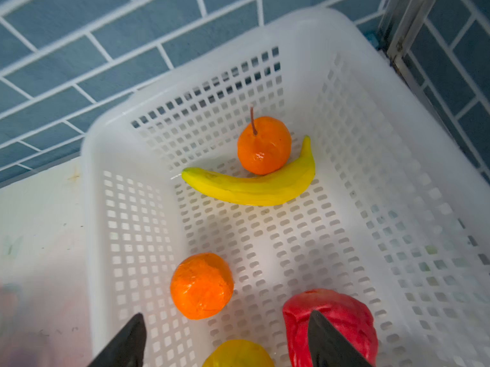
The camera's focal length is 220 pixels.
The lateral move that lines the hand up with the lemon seen at (237, 361) is 1.3 centimeters right.
To line up with the stemmed tangerine seen at (263, 145), the gripper must shift right.
Per the wrist feed, pointing the jaws at the lemon seen at (237, 361) needs a move down.
The lateral move that lines the hand up with the banana seen at (250, 188) is 3.2 centimeters right.
Going by the hand-eye camera, the hand must shift toward the stemmed tangerine seen at (263, 145) up.
Measured against the claw, the lumpy red fruit seen at (343, 311) lies right.
The lumpy red fruit seen at (343, 311) lies ahead of the gripper tips, along the gripper axis, by 4.5 centimeters.
The approach depth from the fingertips to the lemon seen at (237, 361) is about 3.5 centimeters.
